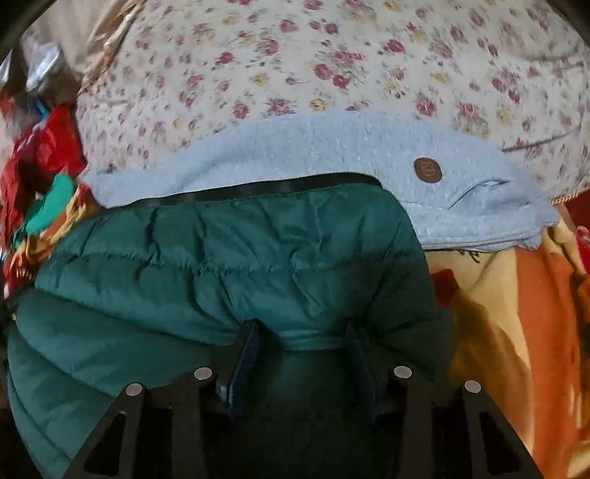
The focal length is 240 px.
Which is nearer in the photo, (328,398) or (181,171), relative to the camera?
(328,398)

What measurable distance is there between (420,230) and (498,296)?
8.5cm

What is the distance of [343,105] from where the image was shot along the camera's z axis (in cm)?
27.4

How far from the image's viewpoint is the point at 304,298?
0.123 metres

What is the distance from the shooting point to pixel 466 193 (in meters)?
0.184

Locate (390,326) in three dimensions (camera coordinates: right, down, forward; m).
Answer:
(0.046, 0.041, 0.105)

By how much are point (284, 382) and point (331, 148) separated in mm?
231

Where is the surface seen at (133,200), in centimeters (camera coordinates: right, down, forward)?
(-27.8, -7.4, 35.2)

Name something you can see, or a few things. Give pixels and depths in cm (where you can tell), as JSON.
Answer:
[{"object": "blue fleece", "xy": [336, 145], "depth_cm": 25.3}, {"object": "green jacket", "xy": [226, 254], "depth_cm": 14.8}, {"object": "bed", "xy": [336, 48]}]

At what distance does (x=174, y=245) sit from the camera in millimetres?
157

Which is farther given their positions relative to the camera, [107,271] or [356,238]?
[107,271]

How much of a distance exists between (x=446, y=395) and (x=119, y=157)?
0.631 m

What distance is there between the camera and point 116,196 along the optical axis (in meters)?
0.383

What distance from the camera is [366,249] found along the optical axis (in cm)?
13.2

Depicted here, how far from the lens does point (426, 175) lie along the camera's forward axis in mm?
206

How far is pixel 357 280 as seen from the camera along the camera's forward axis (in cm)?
12.3

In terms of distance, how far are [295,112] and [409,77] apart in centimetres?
16.2

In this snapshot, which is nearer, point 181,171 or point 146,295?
point 146,295
